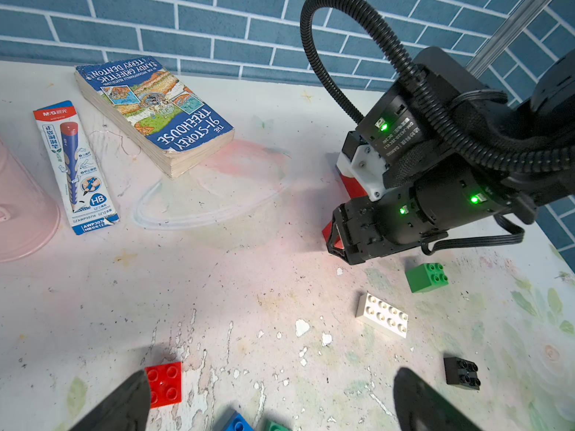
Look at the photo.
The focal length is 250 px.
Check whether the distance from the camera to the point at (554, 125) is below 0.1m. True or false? False
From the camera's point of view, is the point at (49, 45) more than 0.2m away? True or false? True
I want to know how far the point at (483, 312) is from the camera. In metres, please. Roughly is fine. It's 0.42m away.
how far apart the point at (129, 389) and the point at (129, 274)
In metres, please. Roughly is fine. Around 0.24m.
